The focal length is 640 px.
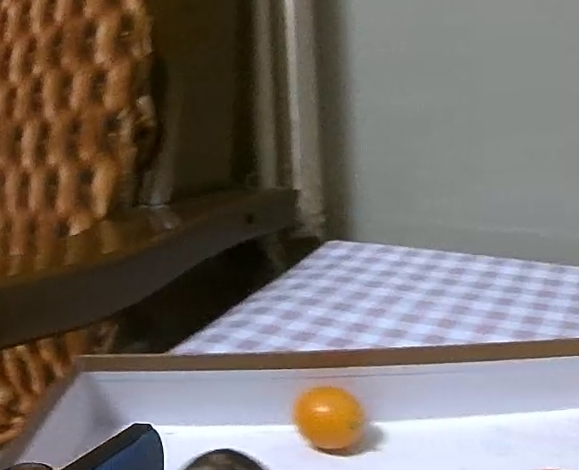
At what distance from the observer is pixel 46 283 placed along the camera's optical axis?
1.357 ft

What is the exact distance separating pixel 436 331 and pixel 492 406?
129 mm

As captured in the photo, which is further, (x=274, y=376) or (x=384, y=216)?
(x=384, y=216)

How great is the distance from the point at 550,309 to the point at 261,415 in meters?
0.263

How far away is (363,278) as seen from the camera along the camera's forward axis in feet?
1.910

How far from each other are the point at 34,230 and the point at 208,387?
0.406m

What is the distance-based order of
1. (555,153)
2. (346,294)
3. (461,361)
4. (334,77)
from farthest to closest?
(334,77) → (555,153) → (346,294) → (461,361)

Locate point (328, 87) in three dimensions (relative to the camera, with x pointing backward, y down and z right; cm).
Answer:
(-71.6, -16.7, 4.2)

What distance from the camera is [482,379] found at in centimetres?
32.7

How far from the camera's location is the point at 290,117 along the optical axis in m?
0.691

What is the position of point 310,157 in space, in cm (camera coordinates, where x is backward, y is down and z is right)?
(-70.1, -8.5, 2.3)

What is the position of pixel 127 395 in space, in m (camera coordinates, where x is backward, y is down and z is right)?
(-0.349, 0.090, -0.094)

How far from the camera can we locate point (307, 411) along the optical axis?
313 millimetres

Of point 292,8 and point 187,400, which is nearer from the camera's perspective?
point 187,400

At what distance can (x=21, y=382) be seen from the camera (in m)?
0.691

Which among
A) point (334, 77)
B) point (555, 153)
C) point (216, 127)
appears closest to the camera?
point (555, 153)

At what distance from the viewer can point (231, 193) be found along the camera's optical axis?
62.4 centimetres

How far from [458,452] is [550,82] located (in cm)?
41.1

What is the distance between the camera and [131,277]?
0.483 meters

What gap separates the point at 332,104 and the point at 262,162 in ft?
0.342

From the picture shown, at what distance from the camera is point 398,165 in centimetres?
69.1

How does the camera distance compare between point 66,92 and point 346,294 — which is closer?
point 346,294

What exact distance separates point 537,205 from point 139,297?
39.4 centimetres
